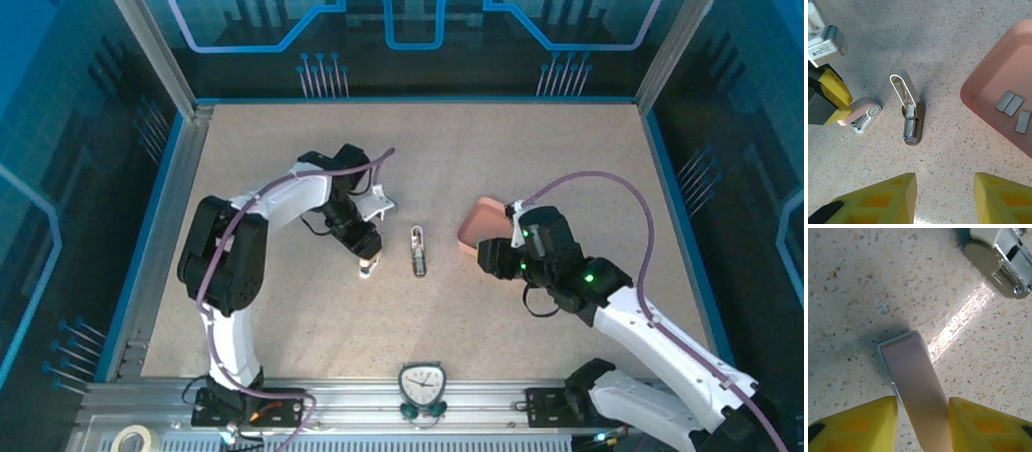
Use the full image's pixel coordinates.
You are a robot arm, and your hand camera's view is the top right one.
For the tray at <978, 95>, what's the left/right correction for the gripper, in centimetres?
Just about 5.0 centimetres right.
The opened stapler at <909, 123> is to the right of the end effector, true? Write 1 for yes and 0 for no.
0
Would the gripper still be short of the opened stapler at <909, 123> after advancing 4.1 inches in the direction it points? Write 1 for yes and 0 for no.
1
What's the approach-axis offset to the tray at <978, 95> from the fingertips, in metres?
Roughly 0.174 metres.
